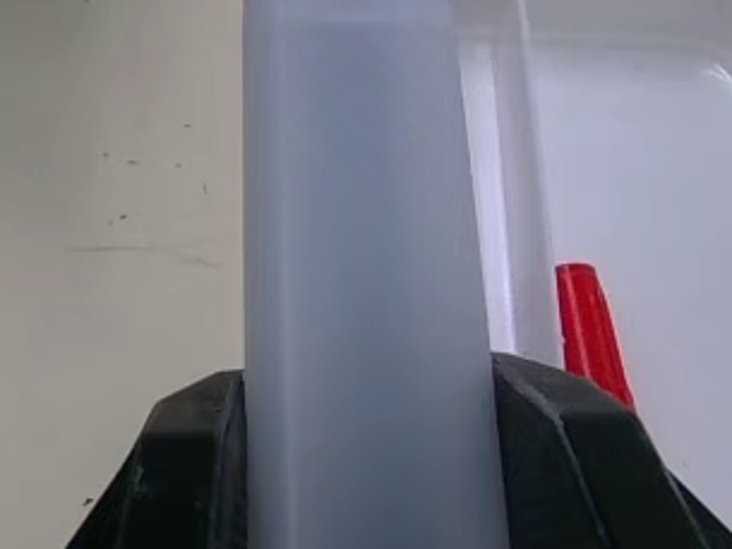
Find out if the point at column 589, row 308 is farther than 0.2 m from the camera
Write 1 for yes and 0 for no. 0
Please determine how far apart the point at column 718, row 403 and the point at column 618, row 101 are. Measure in meters. Roughly is fine. About 0.06 m.
Which one's further back, the point at column 618, row 101 or the point at column 606, row 463? The point at column 618, row 101.
